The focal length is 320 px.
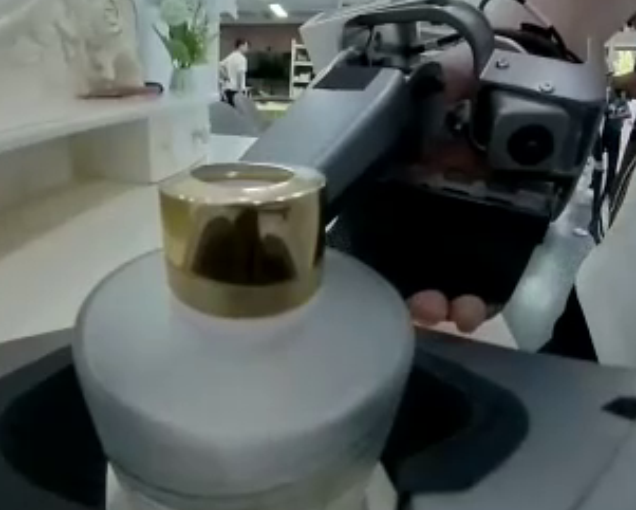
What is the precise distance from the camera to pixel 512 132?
10.8 centimetres

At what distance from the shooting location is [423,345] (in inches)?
3.90

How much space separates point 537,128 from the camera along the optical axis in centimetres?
10.4

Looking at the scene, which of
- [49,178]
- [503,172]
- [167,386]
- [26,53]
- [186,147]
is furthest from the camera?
[186,147]

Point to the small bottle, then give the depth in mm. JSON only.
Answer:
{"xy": [241, 371], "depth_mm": 74}

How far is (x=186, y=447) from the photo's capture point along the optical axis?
65 millimetres

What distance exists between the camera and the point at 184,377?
7.1 centimetres

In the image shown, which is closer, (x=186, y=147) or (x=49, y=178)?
(x=49, y=178)

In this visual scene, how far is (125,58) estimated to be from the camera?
0.916 feet

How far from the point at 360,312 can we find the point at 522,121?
8.8cm

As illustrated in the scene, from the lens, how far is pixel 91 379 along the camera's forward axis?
0.226 feet

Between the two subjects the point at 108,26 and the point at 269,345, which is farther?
the point at 108,26

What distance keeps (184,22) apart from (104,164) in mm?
276

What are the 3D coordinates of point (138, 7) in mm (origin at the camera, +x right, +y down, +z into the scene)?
(-241, -339, 307)

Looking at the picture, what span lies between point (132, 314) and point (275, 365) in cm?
4.1

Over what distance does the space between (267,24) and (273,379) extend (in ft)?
15.56

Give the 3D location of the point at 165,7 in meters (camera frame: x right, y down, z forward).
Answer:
(-0.212, -0.357, 0.335)

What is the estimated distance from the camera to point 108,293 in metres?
0.09
